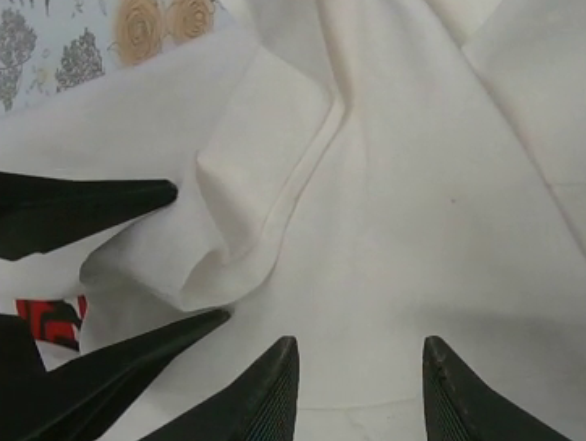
(1) Is it the surface at (507, 294) or the surface at (361, 127) that's closer to the camera?
Solution: surface at (507, 294)
(2) Which one is less deep in the scene, the surface at (209, 209) or the surface at (222, 419)?
Solution: surface at (222, 419)
(3) What depth would a depth sensor at the camera report for the surface at (212, 206) (cm)?
Solution: 24.4
(4) Tell me how far into the scene the surface at (426, 132) sits, measured from the camera. Give it in cm.
Solution: 20.6
(5) Depth reading at the surface at (157, 381) (cm)?
Solution: 30.6
(6) What's the distance between the surface at (212, 206) and the surface at (209, 209) (cm)?
Solution: 0.2
